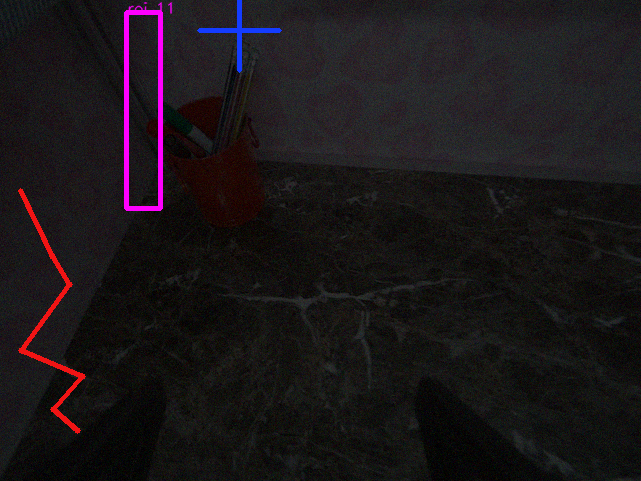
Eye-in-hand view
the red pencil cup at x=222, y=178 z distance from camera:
0.281m
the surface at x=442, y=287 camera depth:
0.315m
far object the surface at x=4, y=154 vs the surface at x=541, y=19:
The surface at x=541, y=19
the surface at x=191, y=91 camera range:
0.366m
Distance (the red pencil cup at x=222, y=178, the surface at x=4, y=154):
0.218m
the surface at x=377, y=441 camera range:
0.244m
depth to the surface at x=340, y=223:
0.353m
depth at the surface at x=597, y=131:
0.376m
